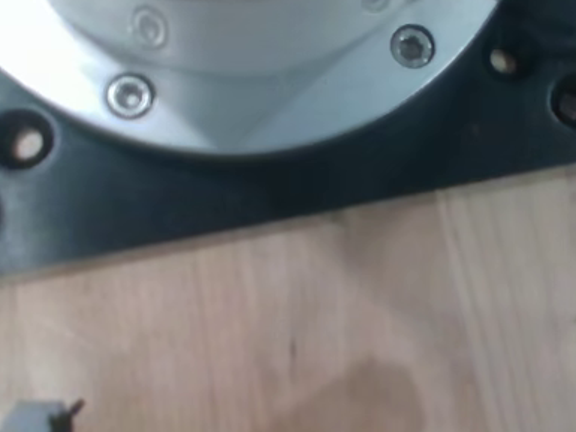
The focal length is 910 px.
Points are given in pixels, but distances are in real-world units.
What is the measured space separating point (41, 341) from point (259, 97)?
0.227 ft

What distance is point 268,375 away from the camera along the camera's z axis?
0.599 ft

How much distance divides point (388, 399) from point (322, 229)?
3.6 cm

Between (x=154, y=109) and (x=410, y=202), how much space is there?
5.5 cm

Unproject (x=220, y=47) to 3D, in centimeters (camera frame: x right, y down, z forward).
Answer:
(-0.9, -2.2, 12.0)

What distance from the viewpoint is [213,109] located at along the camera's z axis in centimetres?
15.7

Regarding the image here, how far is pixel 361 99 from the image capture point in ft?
0.538

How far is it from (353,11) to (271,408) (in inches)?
3.69

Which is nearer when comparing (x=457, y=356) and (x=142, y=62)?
(x=142, y=62)

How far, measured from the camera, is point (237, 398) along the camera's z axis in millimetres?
182

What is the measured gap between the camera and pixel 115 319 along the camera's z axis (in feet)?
0.599

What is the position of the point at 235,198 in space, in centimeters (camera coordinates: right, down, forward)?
(-1.0, -0.3, 16.7)

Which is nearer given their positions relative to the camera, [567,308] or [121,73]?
[121,73]

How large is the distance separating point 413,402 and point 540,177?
5.3 centimetres

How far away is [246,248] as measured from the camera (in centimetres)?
18.4

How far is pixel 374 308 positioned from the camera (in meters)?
0.184

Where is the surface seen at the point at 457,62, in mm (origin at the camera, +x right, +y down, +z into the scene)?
(32, -29, 169)

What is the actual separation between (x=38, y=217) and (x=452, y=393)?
8.8cm

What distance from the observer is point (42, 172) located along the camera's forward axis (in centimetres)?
17.9

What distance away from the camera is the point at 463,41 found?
0.167 m
